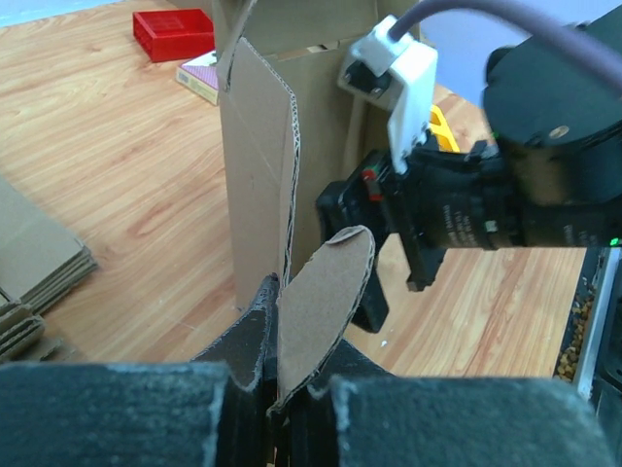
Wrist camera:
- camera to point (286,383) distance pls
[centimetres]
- 7.2 cm
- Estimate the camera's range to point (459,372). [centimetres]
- 36.0 cm
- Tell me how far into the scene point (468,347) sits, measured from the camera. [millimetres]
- 378 mm
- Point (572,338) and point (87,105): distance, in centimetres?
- 55.4 cm
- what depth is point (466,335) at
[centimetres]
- 38.7 cm
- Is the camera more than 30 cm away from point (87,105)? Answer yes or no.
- yes
